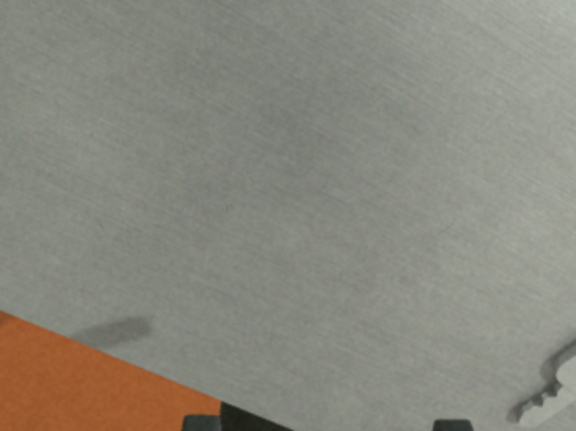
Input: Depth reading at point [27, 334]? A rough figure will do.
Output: Maybe 117 cm.
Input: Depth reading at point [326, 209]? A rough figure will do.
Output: Maybe 17 cm.
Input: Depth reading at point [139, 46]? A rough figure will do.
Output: Maybe 15 cm.
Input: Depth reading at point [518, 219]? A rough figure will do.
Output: Maybe 17 cm.
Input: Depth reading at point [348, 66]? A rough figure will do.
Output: Maybe 15 cm.
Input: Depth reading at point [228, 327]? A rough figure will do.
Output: Maybe 19 cm.
